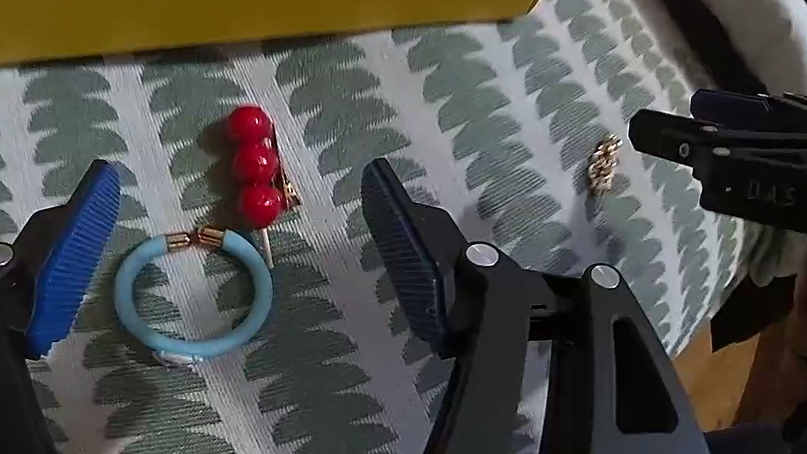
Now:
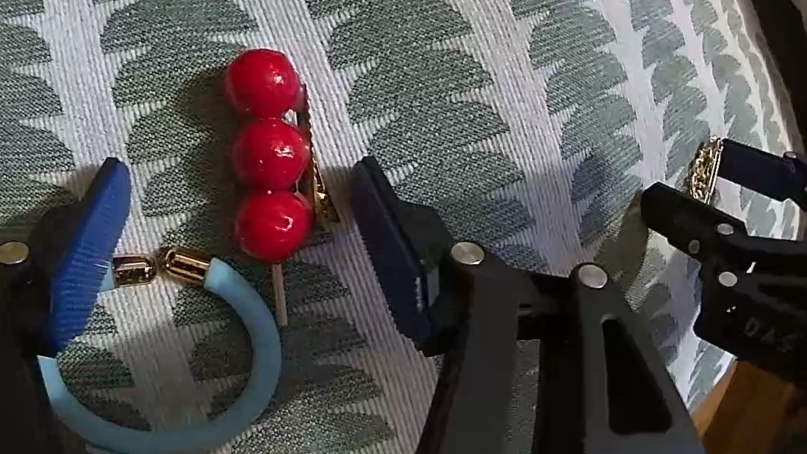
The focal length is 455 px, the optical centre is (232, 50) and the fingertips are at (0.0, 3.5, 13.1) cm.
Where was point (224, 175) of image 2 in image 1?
[230, 180]
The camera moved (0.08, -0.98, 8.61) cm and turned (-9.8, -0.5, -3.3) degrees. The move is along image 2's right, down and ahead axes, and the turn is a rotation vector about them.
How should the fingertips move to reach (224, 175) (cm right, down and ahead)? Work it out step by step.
Same point in image 1: (230, 180)
Lens distortion: small
Without the rotation = (230, 180) rotated by (9.8, 0.5, 3.3) degrees = (229, 99)
Parallax in y = 99 - 175 = -76 px
Pixels from centre = 99 - 50 = 49 px
Depth = (focal length * move down - pixels from centre * move ahead) / parallax = (455 * (-0.98) - 49 * 8.61) / (-76) = (-445.9 - 421.89) / (-76) = -867.79 / (-76) = 11.4 cm
Right of the camera = (x - centre x) * depth / focal length = (224 - 232) * 11.4 / 455 = -0.2 cm
Down from the camera = (y - centre y) * depth / focal length = (175 - 50) * 11.4 / 455 = 3.1 cm
Offset = (right, down, depth) - fingertips = (-0.2, 3.1, 11.4) - (0.0, 3.5, 13.1) = (-0.2, -0.4, -1.7) cm
Between the fingers? yes
